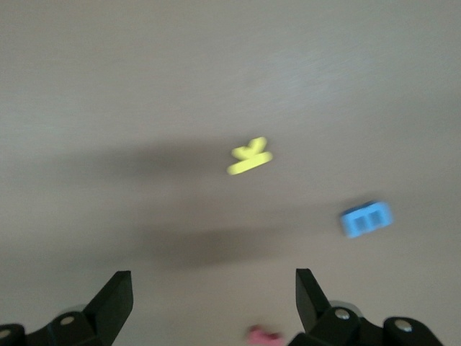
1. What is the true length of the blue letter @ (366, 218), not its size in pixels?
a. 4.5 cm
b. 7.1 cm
a. 4.5 cm
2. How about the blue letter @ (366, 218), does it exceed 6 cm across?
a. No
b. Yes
a. No
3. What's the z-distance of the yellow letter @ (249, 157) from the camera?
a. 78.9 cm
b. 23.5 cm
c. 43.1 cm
b. 23.5 cm
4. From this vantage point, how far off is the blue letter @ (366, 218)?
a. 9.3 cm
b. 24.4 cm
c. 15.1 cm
b. 24.4 cm
